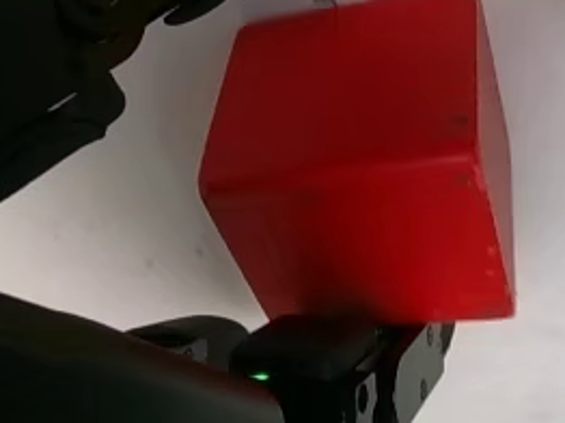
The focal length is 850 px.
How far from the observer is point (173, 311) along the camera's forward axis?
10.69 inches

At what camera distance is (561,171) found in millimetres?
200

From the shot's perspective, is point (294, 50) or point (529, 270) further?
point (529, 270)

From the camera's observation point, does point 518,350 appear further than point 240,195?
Yes

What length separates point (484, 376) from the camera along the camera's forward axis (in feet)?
0.893

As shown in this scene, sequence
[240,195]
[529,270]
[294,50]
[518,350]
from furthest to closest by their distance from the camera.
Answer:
[518,350], [529,270], [294,50], [240,195]

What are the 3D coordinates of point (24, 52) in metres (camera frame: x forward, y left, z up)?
(0.090, 0.028, 0.017)

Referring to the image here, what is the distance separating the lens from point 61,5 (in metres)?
0.091

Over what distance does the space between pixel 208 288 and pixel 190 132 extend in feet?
0.212

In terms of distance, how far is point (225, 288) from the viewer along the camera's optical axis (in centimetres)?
25.6

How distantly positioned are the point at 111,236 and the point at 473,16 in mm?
131

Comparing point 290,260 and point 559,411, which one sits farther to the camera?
point 559,411

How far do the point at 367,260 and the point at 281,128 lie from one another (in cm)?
2.7

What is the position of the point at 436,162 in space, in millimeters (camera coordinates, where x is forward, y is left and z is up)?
(133, -23, 8)

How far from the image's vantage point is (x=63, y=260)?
0.851 ft

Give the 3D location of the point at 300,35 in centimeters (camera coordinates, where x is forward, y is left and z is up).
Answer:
(16.9, -0.3, 3.5)

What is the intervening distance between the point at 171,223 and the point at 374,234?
0.350 ft

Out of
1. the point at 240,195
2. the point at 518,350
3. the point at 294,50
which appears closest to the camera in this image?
the point at 240,195

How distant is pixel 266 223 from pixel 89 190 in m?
0.104

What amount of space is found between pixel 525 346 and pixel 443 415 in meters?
0.052

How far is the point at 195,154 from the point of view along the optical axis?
0.702 ft

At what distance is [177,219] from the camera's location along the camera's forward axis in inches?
9.24

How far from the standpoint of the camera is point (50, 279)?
26.9 cm
